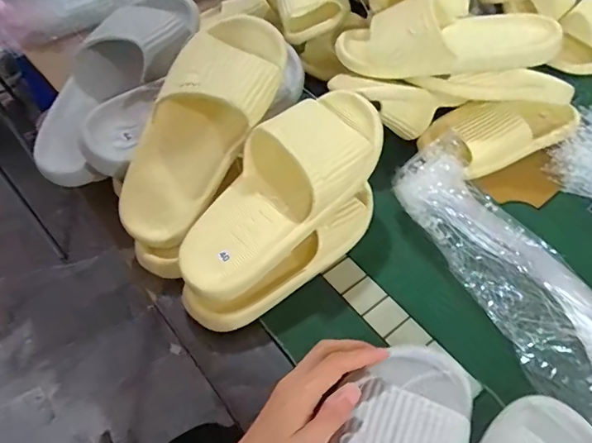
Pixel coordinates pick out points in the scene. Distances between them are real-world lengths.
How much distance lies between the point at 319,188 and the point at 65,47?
604 mm

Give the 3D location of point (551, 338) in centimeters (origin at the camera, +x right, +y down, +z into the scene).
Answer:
(24.5, 11.2, 44.3)

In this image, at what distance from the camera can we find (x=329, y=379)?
1.182 feet

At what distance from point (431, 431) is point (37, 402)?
1063 millimetres

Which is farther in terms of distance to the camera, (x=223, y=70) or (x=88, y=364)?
(x=88, y=364)

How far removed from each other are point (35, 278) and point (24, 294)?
52 millimetres

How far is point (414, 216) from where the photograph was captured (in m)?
0.514

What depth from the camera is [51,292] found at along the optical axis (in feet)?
4.308

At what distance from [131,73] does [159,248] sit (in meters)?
0.310

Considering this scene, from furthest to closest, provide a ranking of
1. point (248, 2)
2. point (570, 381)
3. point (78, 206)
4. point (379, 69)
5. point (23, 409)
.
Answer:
point (78, 206) > point (23, 409) > point (248, 2) > point (379, 69) > point (570, 381)

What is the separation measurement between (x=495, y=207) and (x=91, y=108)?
0.475m

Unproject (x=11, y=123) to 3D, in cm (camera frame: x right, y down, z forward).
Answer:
(-86.6, -29.9, 140.7)

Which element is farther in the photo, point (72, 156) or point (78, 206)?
point (78, 206)

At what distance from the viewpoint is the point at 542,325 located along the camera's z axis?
0.451 meters

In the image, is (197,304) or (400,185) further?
(400,185)

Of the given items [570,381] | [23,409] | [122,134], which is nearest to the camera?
[570,381]

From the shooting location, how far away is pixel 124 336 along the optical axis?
1.236m

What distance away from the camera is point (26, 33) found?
0.787m

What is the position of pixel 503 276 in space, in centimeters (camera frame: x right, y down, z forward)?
(21.9, 5.8, 48.6)

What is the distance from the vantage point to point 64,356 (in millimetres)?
1216

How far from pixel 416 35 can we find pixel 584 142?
26.7 cm

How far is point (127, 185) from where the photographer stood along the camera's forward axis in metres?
0.487

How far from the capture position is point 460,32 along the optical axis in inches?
22.42
